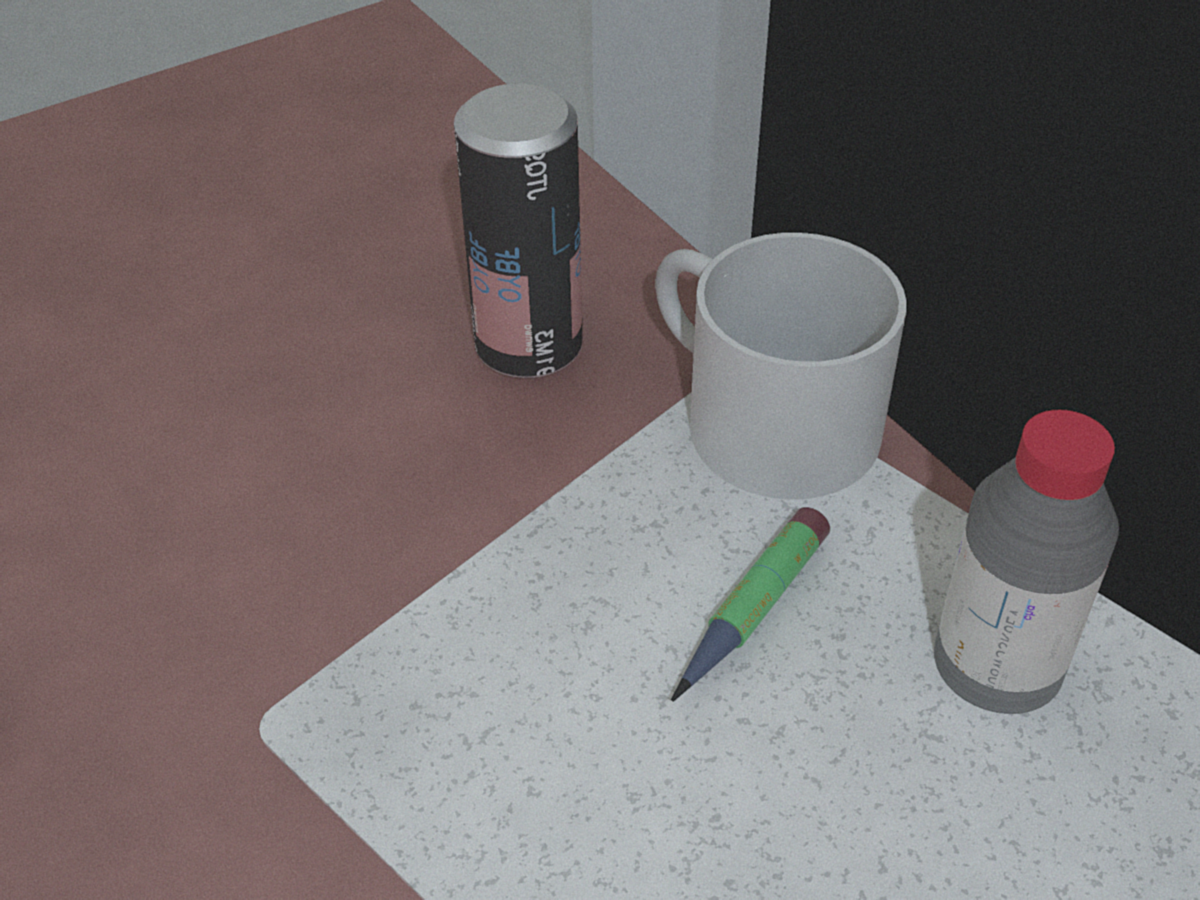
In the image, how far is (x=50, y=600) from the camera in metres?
0.606

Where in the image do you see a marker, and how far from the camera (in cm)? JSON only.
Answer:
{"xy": [757, 593], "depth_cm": 58.2}

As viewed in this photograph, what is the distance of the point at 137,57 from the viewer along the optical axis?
8.470 feet

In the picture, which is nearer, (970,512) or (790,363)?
(970,512)

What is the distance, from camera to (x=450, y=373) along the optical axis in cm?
70.2

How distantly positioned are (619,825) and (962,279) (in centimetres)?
69.4

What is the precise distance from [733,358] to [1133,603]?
2.055 feet

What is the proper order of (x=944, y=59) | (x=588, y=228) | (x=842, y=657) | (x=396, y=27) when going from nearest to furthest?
(x=842, y=657) → (x=588, y=228) → (x=396, y=27) → (x=944, y=59)

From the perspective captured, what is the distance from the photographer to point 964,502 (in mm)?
640

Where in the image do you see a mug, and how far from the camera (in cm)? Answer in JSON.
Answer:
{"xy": [777, 401], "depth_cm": 59.9}

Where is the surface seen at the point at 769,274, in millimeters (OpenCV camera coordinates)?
(77, -79, 656)

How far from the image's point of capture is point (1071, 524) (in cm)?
49.3

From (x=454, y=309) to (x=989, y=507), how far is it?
0.322 m

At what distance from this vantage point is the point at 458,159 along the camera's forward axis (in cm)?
62.6

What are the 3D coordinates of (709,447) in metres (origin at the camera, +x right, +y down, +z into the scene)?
(0.049, -0.001, 0.645)

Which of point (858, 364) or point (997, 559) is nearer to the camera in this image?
point (997, 559)

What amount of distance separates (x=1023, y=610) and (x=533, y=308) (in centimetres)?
26.3

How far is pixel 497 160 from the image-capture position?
60.6 centimetres

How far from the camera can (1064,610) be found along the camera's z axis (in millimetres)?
515
